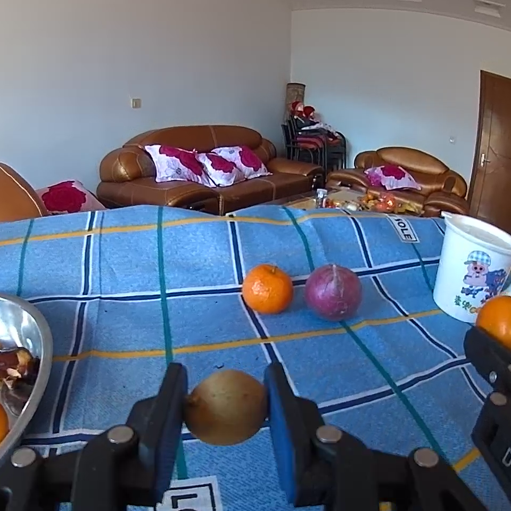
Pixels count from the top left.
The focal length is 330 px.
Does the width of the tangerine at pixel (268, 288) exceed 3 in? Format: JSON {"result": false}
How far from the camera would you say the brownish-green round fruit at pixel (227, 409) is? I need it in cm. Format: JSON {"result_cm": 10.0}
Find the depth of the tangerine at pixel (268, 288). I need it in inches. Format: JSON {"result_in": 11.2}
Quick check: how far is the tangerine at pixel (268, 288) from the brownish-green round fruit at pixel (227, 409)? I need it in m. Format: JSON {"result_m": 0.193}
